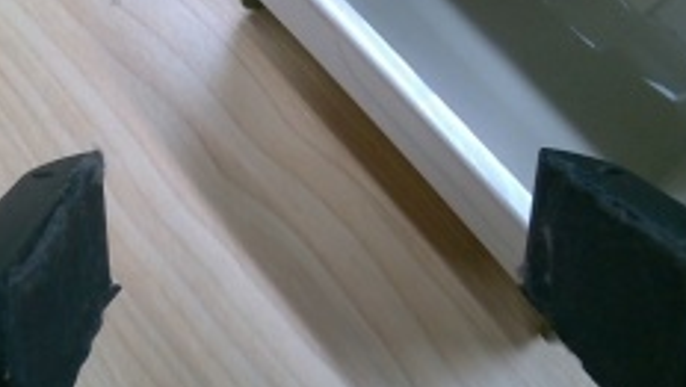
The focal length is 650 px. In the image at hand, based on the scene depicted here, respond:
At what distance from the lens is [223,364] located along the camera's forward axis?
172 millimetres

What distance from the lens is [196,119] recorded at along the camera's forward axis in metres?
0.195

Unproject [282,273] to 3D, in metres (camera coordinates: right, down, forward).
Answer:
(-0.018, 0.023, 0.186)

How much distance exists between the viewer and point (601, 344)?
8.9 centimetres

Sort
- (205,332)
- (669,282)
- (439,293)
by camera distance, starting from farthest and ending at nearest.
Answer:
(439,293) > (205,332) > (669,282)

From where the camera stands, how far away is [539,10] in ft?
0.818

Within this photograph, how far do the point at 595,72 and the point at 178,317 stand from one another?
173 millimetres

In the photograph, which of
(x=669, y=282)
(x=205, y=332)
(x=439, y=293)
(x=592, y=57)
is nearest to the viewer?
(x=669, y=282)

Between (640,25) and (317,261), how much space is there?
152 mm

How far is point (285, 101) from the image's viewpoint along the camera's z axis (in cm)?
20.7

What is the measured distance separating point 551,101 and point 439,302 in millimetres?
87

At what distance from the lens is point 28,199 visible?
7.9cm

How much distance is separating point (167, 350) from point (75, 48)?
0.098 meters

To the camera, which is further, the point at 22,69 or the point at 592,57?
the point at 592,57

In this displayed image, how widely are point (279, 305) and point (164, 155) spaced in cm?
5.6

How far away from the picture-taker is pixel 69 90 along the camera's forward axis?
186 millimetres

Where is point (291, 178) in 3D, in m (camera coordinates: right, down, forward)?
(-0.016, -0.005, 0.198)

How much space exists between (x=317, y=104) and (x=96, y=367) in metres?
0.104

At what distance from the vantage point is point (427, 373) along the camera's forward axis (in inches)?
7.41

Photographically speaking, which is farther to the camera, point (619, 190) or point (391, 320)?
point (391, 320)

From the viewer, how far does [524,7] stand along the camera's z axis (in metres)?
0.248

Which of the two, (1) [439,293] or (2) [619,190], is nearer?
(2) [619,190]

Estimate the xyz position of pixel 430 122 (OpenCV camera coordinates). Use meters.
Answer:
(0.019, -0.016, 0.148)
